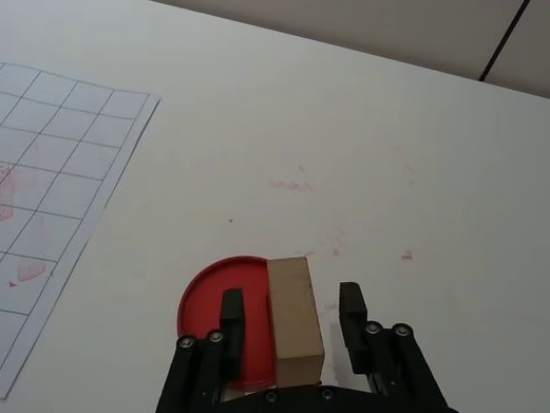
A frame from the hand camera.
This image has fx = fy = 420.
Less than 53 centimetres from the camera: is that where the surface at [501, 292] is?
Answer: Yes.
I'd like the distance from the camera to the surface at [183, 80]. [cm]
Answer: 33.1 centimetres.
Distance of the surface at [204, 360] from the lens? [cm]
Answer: 13.9 centimetres.
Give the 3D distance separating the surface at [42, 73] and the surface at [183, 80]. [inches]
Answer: 4.1 inches.
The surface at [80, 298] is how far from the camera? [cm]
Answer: 21.6 centimetres.
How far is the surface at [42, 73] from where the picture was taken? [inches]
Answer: 12.3 inches.
